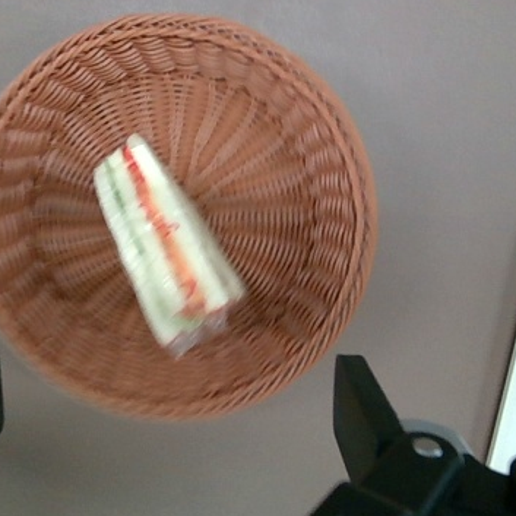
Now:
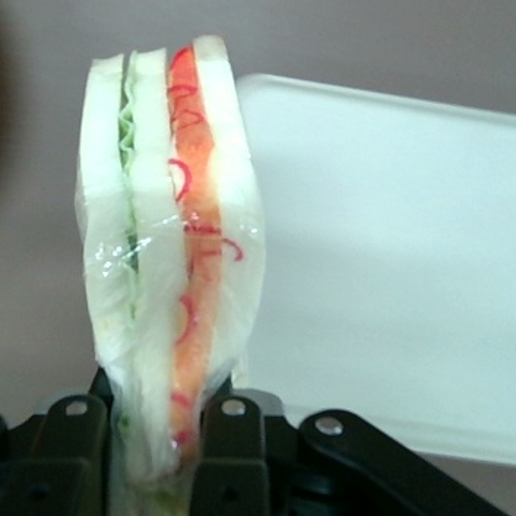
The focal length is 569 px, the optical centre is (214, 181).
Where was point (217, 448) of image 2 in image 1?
on the gripper
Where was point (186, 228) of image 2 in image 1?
out of view
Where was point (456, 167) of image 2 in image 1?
out of view
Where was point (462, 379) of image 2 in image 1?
out of view
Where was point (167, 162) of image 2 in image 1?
out of view
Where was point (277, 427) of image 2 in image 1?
on the gripper
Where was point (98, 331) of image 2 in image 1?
moved
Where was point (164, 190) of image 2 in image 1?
out of view
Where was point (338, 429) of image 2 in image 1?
on the gripper
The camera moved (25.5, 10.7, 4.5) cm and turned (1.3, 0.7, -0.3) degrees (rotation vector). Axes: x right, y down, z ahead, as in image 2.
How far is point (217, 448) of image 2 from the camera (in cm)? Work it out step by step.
Same point in image 1: it moves with the camera, so can't triangulate
Depth by eye ≈ 10.3 cm
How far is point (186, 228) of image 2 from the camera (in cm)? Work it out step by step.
Same point in image 1: out of view, so can't triangulate
Depth by eye ≈ 14.2 cm
